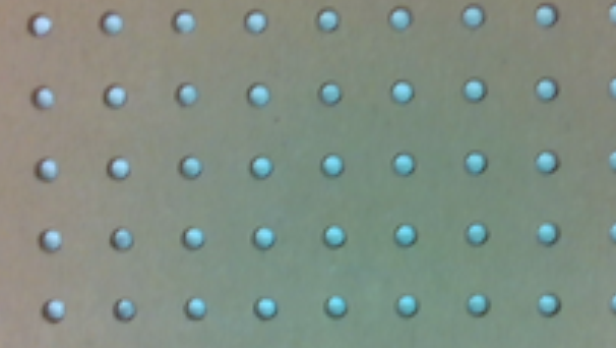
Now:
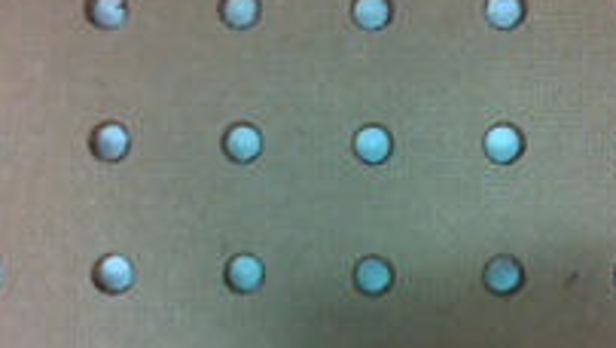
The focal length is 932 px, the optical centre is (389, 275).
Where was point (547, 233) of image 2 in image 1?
out of view
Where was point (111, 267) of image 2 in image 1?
out of view
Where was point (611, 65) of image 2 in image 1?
out of view
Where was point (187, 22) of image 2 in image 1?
out of view
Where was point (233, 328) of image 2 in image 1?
out of view
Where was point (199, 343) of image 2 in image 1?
out of view
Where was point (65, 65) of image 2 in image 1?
out of view
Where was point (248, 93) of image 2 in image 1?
out of view
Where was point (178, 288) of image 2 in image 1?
out of view
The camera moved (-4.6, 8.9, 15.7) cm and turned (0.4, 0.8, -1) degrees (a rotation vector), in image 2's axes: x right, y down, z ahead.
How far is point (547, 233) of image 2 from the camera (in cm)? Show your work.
In image 1: out of view, so can't triangulate
Depth by eye ≈ 18.0 cm
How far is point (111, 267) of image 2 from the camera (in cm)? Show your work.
In image 1: out of view, so can't triangulate
Depth by eye ≈ 18.3 cm
